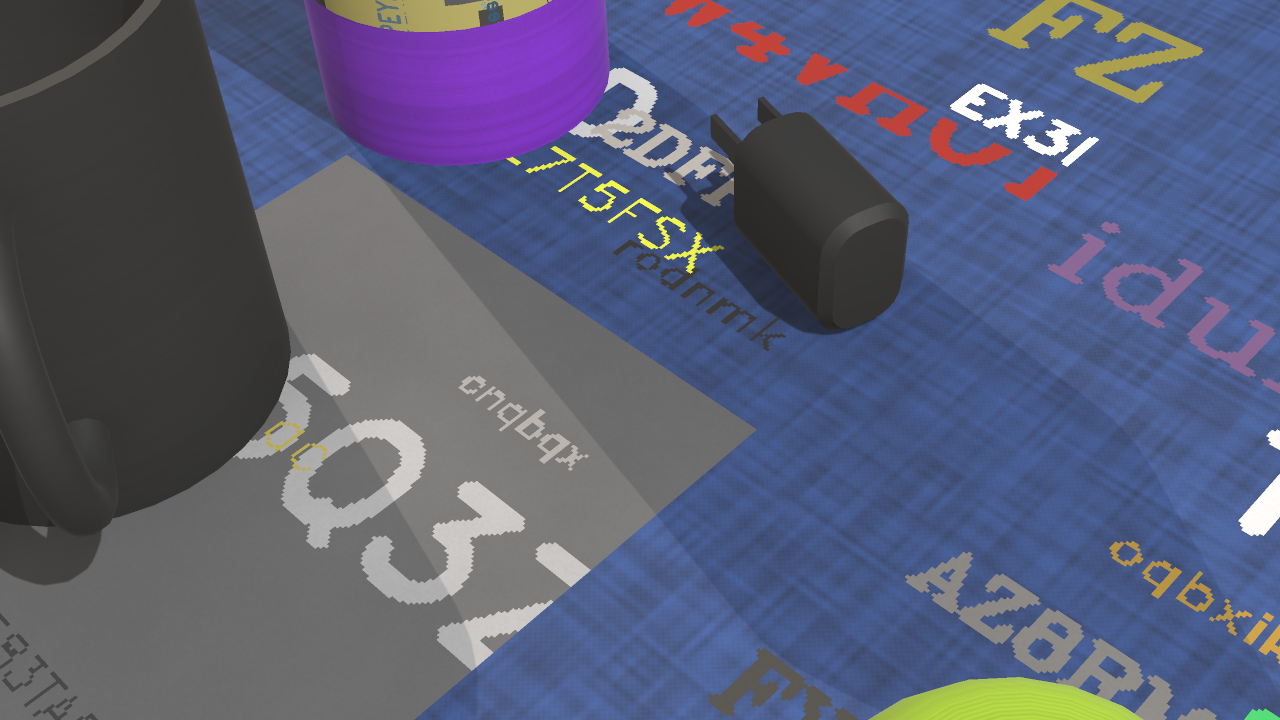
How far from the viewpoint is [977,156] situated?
39.4 centimetres

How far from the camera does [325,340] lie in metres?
0.36

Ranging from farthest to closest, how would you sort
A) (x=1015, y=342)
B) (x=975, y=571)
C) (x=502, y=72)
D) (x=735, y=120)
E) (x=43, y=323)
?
(x=735, y=120), (x=502, y=72), (x=1015, y=342), (x=975, y=571), (x=43, y=323)

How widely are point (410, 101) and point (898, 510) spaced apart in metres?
0.16

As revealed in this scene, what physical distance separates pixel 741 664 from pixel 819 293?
0.284 ft

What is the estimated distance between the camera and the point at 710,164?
396 mm

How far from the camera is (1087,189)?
0.38 metres

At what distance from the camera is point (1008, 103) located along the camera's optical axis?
40.8 cm

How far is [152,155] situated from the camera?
0.927ft

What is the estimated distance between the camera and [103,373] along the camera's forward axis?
0.984 ft

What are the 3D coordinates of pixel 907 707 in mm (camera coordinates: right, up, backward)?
(38, -50, -228)

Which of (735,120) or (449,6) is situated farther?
(735,120)

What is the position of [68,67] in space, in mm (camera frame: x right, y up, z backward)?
(-94, 48, -263)

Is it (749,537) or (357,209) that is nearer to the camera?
(749,537)

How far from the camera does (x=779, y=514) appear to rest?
0.32 m

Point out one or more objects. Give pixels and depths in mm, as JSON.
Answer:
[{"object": "charger", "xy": [816, 216], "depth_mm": 335}]

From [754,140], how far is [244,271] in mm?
113

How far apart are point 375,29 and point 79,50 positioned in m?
0.07
